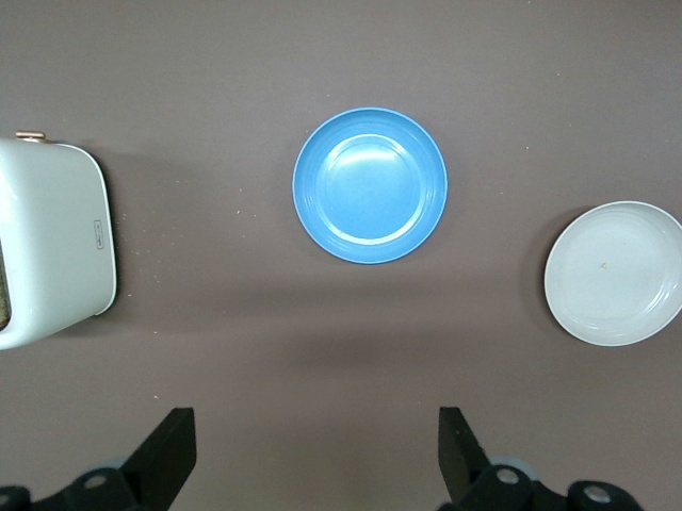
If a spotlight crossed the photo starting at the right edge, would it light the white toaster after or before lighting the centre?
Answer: after
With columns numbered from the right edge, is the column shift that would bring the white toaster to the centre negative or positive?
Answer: negative
